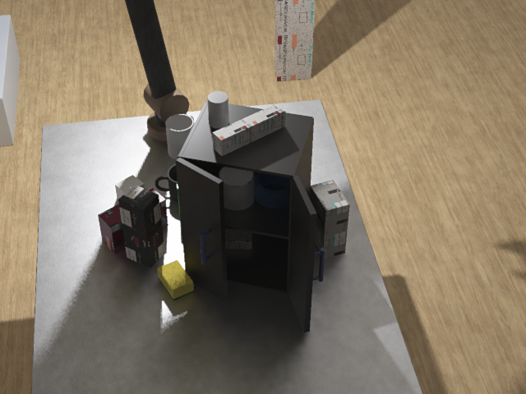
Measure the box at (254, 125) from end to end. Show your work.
Real span ~ 18.3 cm
Opposite edges: (213, 146), (284, 112)
Apparent span = sqrt((284 - 213)**2 + (146 - 112)**2) = 79 px
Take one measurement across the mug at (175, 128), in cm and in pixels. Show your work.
Real span ~ 10.6 cm
Opposite edges: (167, 147), (183, 114)
Apparent span = sqrt((183 - 167)**2 + (147 - 114)**2) = 37 px
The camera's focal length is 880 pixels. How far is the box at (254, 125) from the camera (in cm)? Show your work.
Depth = focal length * real span / apparent span = 880 * 18.3 / 79 = 203.8 cm
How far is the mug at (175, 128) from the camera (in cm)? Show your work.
Depth = focal length * real span / apparent span = 880 * 10.6 / 37 = 252.1 cm
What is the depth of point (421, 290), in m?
2.95
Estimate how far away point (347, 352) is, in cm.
201.8
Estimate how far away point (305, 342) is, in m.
2.04
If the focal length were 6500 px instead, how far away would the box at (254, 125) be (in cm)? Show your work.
Depth = focal length * real span / apparent span = 6500 * 18.3 / 79 = 1505.7 cm
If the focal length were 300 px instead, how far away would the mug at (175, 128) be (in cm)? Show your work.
Depth = focal length * real span / apparent span = 300 * 10.6 / 37 = 85.9 cm
